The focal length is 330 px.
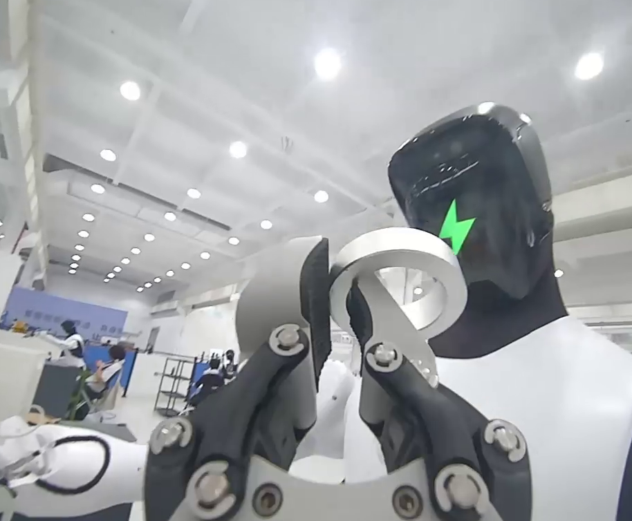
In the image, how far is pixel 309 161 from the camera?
17.993ft

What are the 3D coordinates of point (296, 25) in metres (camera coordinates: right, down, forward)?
(-0.229, -2.693, 3.785)

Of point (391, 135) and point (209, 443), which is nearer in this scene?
point (209, 443)

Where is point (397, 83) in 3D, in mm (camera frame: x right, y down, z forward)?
(1027, -2220, 4105)

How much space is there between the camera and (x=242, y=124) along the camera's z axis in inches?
199.77

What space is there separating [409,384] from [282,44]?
4.73 metres

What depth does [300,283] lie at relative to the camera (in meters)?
0.10

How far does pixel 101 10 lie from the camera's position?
13.062 feet

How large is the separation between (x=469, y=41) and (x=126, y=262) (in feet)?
25.41

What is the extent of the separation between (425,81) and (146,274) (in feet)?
23.10

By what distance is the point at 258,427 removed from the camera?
0.243ft

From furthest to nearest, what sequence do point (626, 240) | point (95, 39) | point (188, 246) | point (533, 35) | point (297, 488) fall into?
point (188, 246) > point (626, 240) > point (95, 39) > point (533, 35) > point (297, 488)

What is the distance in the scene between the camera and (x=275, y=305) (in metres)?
0.10

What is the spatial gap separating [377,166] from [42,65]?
5.09m

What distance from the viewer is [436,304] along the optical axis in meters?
0.14

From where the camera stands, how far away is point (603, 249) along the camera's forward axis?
5238 mm

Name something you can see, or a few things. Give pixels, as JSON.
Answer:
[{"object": "large silver ring", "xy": [397, 278]}]

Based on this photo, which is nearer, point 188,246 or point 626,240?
point 626,240
